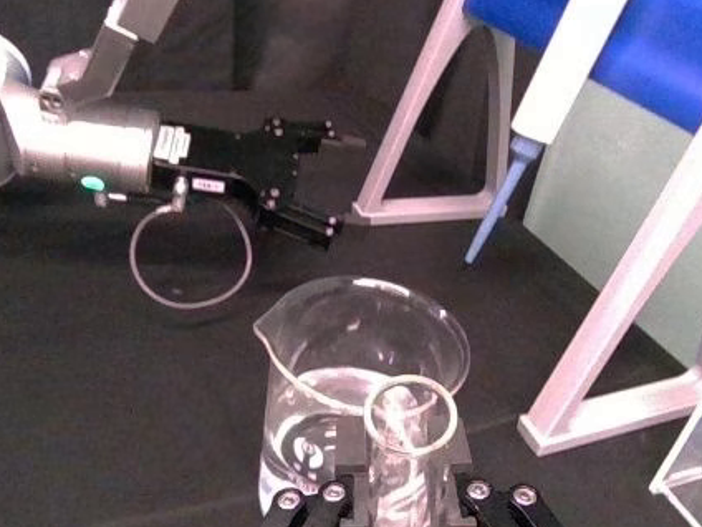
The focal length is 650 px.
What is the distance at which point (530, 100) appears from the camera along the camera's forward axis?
40.8cm

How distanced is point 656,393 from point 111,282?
406 mm

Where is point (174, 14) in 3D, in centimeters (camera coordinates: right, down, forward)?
(-21.6, -30.6, 78.3)

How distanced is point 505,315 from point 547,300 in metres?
0.048

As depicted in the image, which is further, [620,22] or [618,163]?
[618,163]

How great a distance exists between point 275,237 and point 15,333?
0.730 feet

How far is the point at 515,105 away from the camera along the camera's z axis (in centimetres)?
97.0

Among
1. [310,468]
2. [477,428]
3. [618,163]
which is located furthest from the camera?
[618,163]

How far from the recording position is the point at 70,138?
0.402 m

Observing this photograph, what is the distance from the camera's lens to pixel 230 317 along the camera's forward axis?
1.584ft

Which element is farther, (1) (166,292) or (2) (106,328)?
(1) (166,292)

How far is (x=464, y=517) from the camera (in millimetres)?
142

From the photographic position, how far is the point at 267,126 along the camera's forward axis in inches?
18.41

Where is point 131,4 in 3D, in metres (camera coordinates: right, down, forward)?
(-0.112, -0.133, 0.326)

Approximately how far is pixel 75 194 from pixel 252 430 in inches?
12.36

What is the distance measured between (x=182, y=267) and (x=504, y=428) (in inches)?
10.71

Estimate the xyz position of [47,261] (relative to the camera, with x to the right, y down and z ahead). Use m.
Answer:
(-0.235, -0.002, 0.503)

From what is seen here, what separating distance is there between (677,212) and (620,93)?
3.58 inches

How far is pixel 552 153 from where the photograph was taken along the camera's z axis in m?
1.033

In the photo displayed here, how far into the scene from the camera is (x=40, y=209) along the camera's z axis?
1.837 ft

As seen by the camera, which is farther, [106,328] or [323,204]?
[323,204]

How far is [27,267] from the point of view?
1.620 ft

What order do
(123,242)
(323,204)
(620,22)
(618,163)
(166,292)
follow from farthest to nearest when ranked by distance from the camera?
(618,163) → (323,204) → (123,242) → (166,292) → (620,22)
